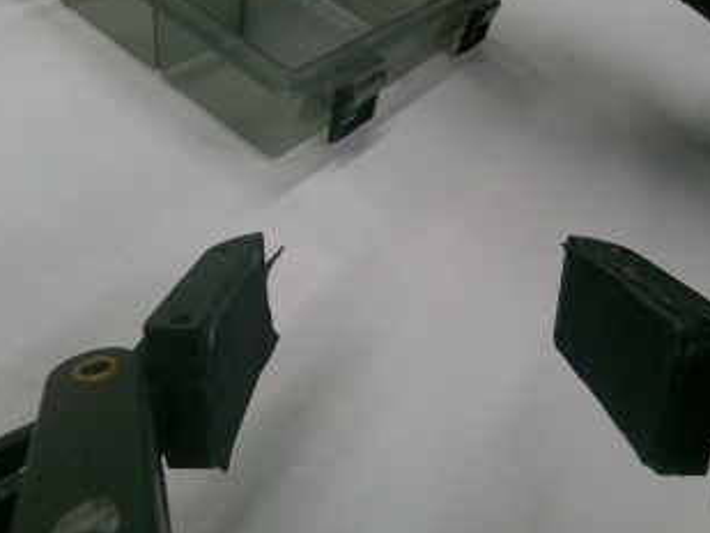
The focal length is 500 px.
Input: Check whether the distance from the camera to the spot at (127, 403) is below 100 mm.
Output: yes
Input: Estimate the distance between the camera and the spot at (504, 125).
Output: roughly 252 mm
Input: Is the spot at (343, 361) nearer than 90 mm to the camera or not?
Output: no
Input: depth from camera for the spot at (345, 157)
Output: roughly 209 mm
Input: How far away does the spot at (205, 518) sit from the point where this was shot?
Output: roughly 124 mm
